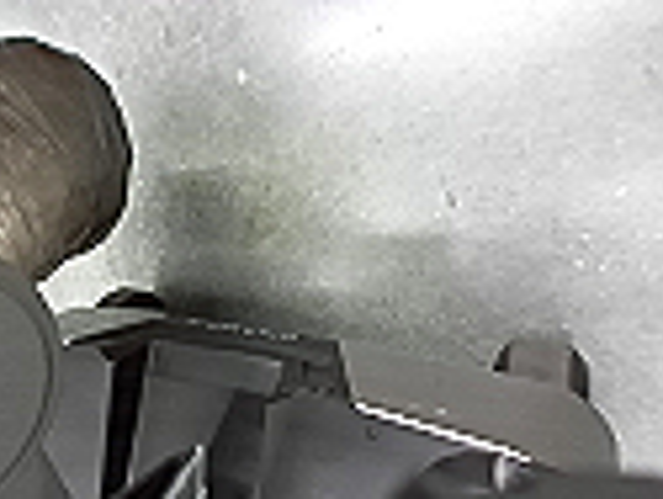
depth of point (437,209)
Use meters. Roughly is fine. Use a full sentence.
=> The distance between the lens and point (437,209) is 0.59 meters.
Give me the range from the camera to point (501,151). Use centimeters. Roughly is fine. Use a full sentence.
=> From where the picture was taken, point (501,151) is about 56 centimeters away.
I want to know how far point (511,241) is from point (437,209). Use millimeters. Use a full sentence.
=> The vector from point (511,241) to point (437,209) has a length of 90 millimeters.
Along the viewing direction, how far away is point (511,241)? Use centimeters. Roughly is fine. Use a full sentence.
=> From where the picture was taken, point (511,241) is about 56 centimeters away.
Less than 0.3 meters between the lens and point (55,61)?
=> No.
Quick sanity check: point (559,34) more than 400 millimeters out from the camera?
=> Yes.
